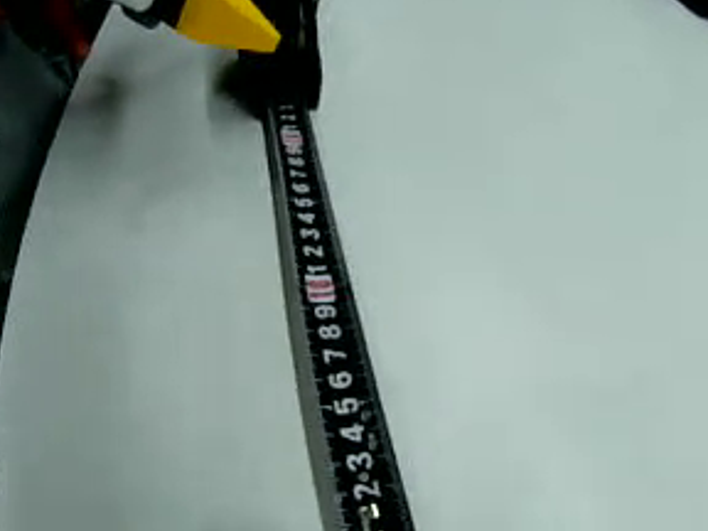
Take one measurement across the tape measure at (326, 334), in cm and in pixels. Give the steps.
Actual span ≈ 2.4 cm
Endpoints: (296, 343), (360, 326)
Apparent span = √((360 - 296)² + (343 - 326)²) = 66 px
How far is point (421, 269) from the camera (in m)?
0.217
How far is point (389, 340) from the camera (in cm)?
19.8
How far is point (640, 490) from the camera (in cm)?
16.5
